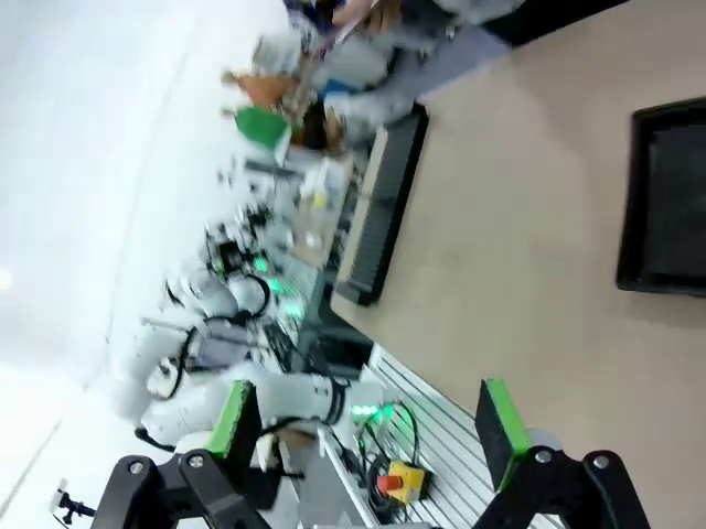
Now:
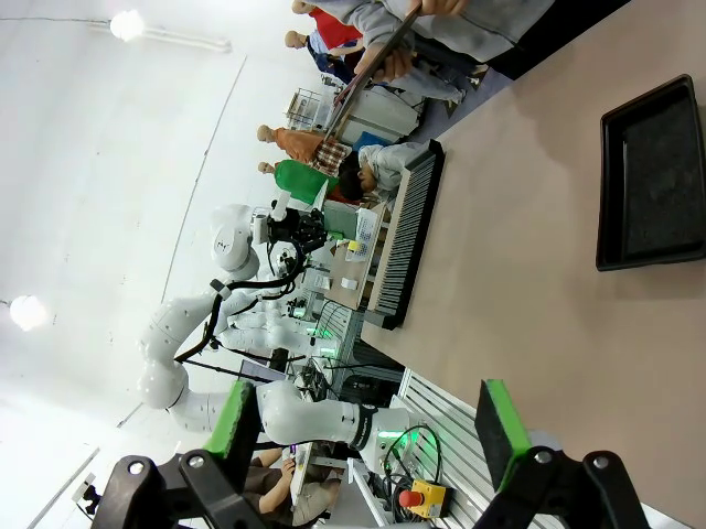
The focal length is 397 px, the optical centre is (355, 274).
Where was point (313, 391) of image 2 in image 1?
[279, 353]
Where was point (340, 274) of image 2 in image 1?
[304, 231]
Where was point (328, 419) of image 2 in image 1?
[300, 393]
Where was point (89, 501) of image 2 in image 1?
[66, 510]
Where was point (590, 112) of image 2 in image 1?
[606, 98]
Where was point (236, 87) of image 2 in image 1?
[199, 34]
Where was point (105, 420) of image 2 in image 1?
[72, 381]
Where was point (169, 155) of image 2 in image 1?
[129, 106]
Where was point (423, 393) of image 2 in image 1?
[397, 368]
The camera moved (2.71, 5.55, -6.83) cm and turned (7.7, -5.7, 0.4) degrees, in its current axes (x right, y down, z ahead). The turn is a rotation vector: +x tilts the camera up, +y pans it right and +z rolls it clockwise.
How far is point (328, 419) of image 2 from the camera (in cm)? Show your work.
Match in image 1: (300, 393)
Lens distortion: too large to triangulate
Estimated depth ≈ 97.2 cm
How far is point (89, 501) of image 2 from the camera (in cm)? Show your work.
Match in image 1: (66, 510)
Lens distortion: too large to triangulate
Estimated depth ≈ 48.3 cm
